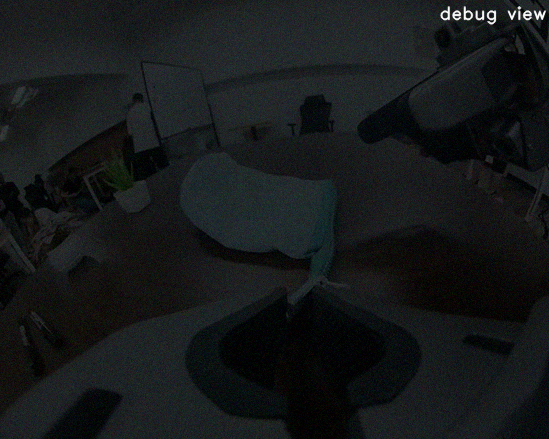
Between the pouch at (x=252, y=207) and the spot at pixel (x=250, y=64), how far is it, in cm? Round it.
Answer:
296 centimetres
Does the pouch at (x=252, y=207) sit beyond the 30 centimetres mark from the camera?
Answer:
no
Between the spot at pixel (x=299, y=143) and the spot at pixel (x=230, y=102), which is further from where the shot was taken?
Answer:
the spot at pixel (x=230, y=102)
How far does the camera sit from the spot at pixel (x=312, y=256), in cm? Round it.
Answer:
14 centimetres
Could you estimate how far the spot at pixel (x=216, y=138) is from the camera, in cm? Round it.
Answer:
275 centimetres
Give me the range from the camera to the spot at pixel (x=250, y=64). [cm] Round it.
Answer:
206 centimetres
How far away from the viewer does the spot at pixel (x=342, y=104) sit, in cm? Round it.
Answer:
232 centimetres
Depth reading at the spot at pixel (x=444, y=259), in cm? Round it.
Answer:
11 centimetres
